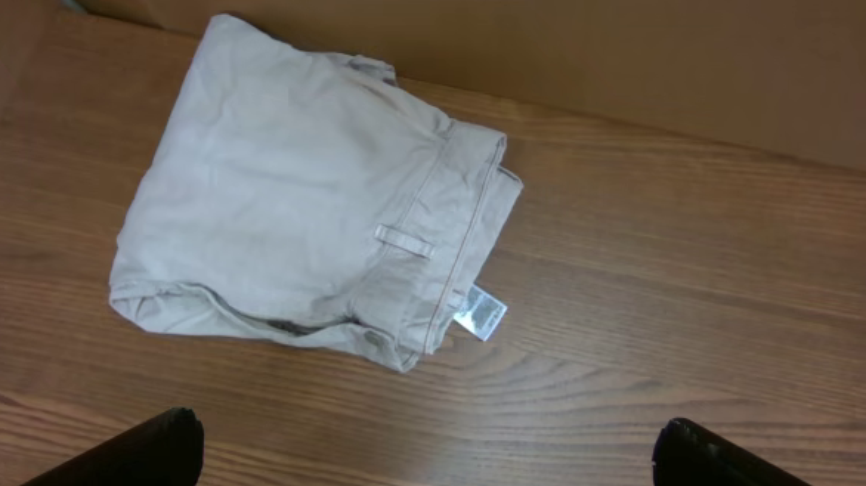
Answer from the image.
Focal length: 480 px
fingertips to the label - 34 cm
